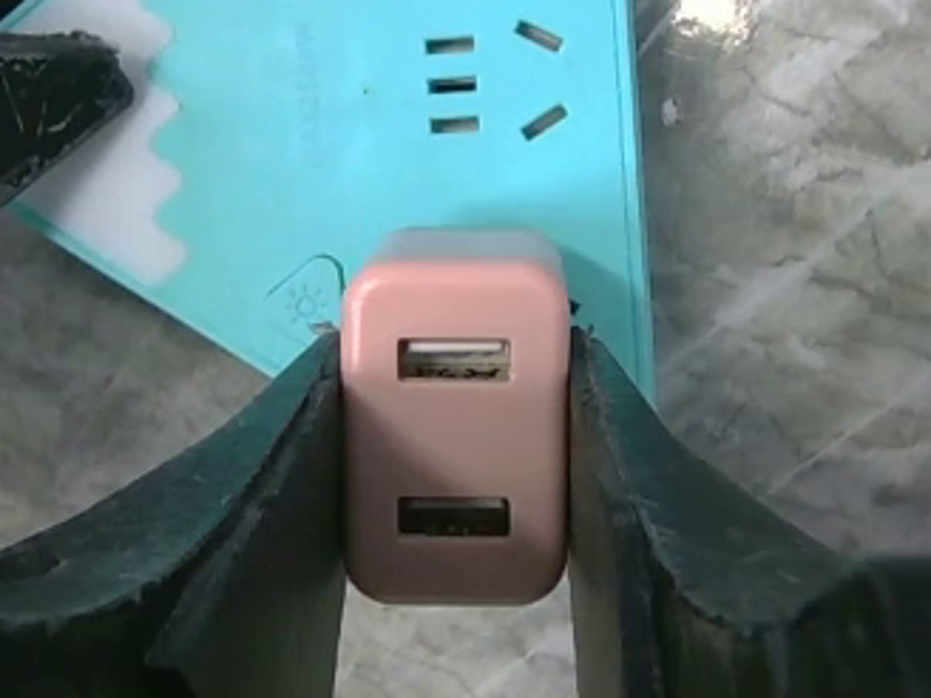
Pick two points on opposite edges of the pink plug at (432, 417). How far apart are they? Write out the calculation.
Actual size ≈ 2.2 cm
Endpoints: (347, 417), (566, 417)
Apparent size = 566 − 347 = 219 px
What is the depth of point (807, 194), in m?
0.197
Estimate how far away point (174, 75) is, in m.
0.181
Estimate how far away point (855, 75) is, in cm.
19.5
